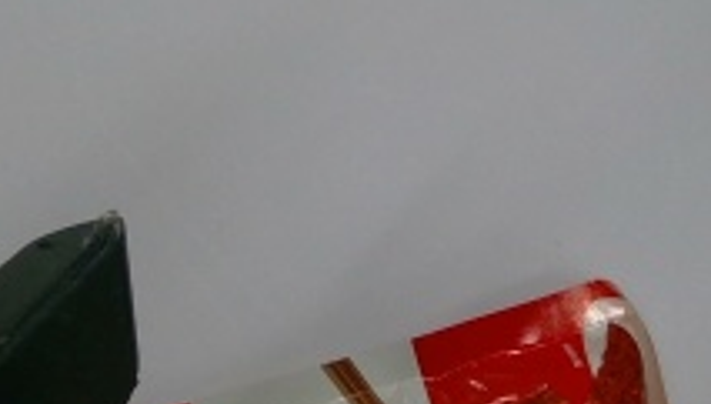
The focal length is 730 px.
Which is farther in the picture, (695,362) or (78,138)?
(78,138)

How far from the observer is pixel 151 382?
195 millimetres

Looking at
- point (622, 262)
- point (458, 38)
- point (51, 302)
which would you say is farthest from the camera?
point (458, 38)

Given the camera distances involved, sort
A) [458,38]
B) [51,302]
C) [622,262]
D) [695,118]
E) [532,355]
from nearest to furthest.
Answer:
[51,302] → [532,355] → [622,262] → [695,118] → [458,38]

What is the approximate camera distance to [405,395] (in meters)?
0.176

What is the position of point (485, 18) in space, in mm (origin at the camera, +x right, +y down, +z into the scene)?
(46, -64, 254)

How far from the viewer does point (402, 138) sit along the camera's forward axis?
23.1 centimetres

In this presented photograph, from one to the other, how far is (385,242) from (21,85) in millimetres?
139

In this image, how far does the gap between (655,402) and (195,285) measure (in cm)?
12.6

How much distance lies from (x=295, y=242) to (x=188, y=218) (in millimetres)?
34

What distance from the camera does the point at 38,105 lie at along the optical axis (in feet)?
0.802

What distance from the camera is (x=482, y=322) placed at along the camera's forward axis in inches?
7.21

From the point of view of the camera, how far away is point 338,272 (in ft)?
0.685

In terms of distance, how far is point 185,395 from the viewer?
0.193 metres

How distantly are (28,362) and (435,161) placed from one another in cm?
16.7

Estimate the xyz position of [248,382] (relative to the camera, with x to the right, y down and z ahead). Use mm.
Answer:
(-29, 48, 194)

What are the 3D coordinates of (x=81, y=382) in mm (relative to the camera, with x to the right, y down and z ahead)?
(-31, 21, 83)

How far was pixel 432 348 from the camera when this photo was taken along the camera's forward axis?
0.595 ft

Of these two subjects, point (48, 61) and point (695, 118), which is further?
point (48, 61)

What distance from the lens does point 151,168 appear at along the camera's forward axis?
23.0 cm

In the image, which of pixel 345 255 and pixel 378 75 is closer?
pixel 345 255

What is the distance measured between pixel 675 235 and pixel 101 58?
19.6cm

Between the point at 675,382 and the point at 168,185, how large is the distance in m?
0.156
